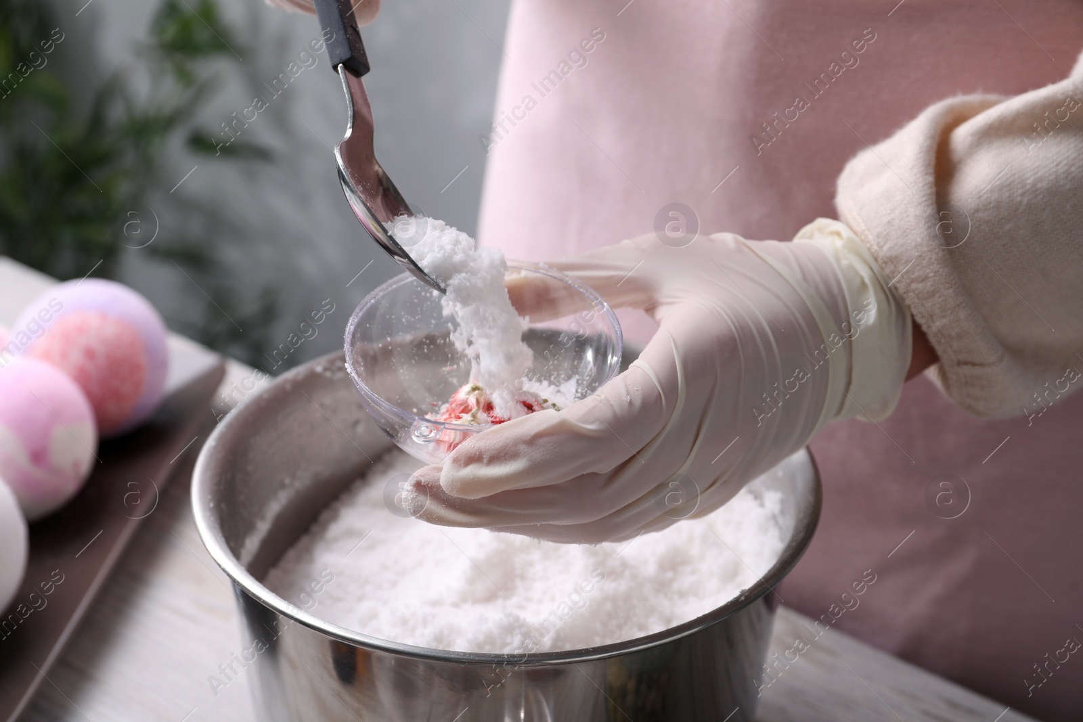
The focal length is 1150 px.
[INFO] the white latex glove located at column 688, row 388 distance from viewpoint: 35.8 cm
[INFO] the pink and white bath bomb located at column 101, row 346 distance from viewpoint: 52.1 cm
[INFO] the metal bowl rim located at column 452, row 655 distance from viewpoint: 30.4 cm
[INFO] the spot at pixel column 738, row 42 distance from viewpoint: 46.4 cm
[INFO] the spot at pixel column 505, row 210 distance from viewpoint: 57.3 cm
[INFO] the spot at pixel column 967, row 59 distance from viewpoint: 43.4 cm
